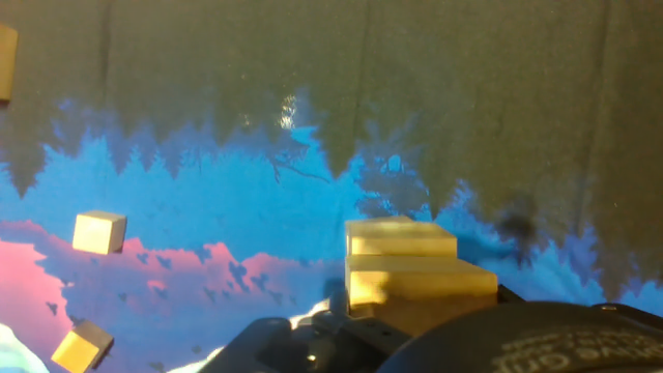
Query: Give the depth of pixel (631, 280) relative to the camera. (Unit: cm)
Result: approx. 44.4 cm
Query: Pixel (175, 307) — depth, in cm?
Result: approx. 43.2 cm
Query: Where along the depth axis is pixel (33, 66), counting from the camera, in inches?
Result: approx. 16.3 in
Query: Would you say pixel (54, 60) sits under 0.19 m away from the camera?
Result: no
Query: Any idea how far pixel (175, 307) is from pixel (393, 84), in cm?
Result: approx. 28.5 cm
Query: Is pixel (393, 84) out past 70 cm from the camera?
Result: no
